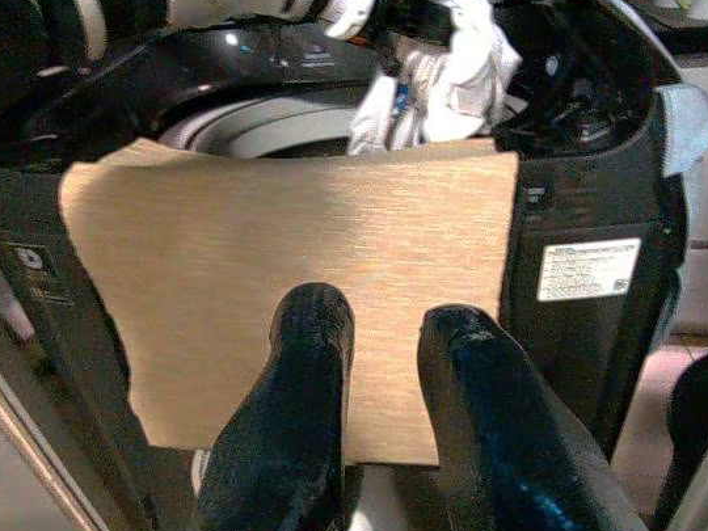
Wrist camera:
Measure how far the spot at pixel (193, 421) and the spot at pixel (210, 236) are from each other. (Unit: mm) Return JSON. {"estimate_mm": 197}
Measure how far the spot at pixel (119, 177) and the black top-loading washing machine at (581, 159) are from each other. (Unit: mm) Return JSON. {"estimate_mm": 312}
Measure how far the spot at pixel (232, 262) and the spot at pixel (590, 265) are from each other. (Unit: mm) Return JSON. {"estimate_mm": 251}
